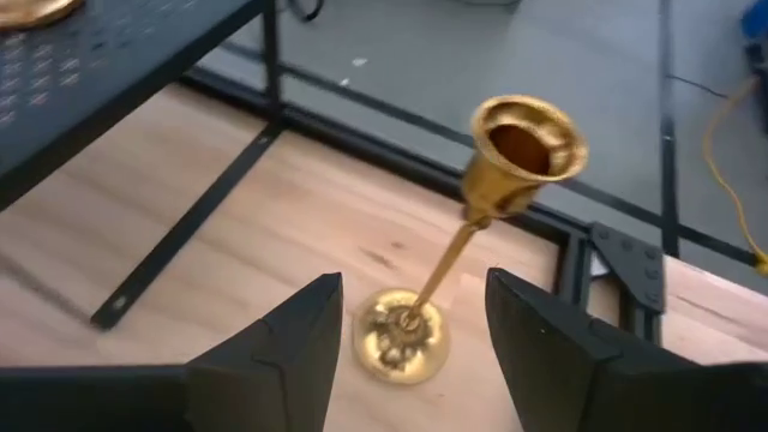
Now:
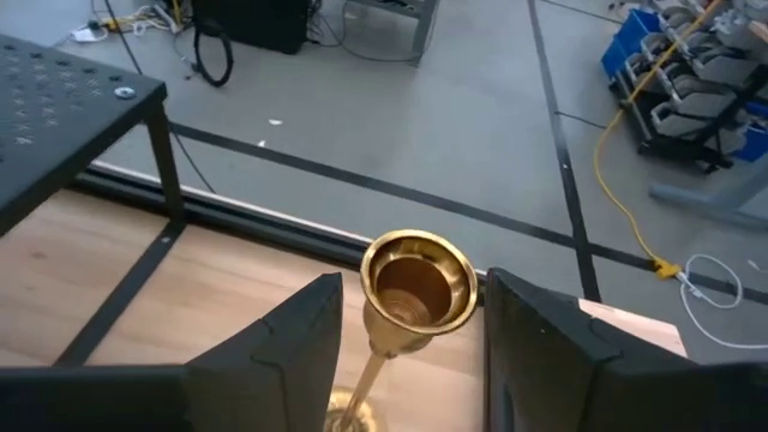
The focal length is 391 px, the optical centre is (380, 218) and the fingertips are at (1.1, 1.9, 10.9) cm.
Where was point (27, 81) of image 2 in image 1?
out of view
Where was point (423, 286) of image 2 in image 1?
[521, 155]
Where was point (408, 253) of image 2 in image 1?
[516, 119]
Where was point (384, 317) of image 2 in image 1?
[493, 165]
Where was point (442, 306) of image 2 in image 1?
[541, 169]
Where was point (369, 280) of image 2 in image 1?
[483, 132]
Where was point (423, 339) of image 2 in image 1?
[527, 188]
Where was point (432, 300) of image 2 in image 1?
[531, 165]
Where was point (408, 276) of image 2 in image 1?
[508, 148]
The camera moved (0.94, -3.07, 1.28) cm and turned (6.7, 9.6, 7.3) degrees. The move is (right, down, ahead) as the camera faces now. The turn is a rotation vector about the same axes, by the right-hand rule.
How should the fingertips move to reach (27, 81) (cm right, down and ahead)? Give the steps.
Match in image 1: out of view, so can't triangulate
Depth by eye ≈ 21.6 cm
Right of the camera ≈ -19.7 cm
Down from the camera ≈ -7.7 cm
From the fingertips = (right, down, depth) - fingertips = (-19.7, -7.7, 21.6) - (1.1, 1.9, 10.9) = (-20.8, -9.6, 10.7) cm
Between the fingers? no
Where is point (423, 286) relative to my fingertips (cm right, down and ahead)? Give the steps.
Match in image 1: (521, 155)
Lens distortion: small
With the camera's turn undone = (521, 155) rotated by (-6.7, -9.6, -7.3) degrees = (444, 191)
Parallax in y = 191 - 286 = -95 px
Pixels from centre = 191 - 218 = -27 px
Depth = (focal length × move down - pixels from centre × move ahead) / parallax = (391 × (-3.07) - (-27) × 1.28) / (-95) = (-1200.37 - (-34.56)) / (-95) = -1165.81 / (-95) = 12.3 cm
Right of the camera = (x - centre x) × depth / focal length = (423 - 380) × 12.3 / 391 = 1.4 cm
Down from the camera = (y - centre y) × depth / focal length = (286 - 218) × 12.3 / 391 = 2.1 cm
From the fingertips = (right, down, depth) - fingertips = (1.4, 2.1, 12.3) - (1.1, 1.9, 10.9) = (0.3, 0.2, 1.4) cm
Between the fingers? maybe
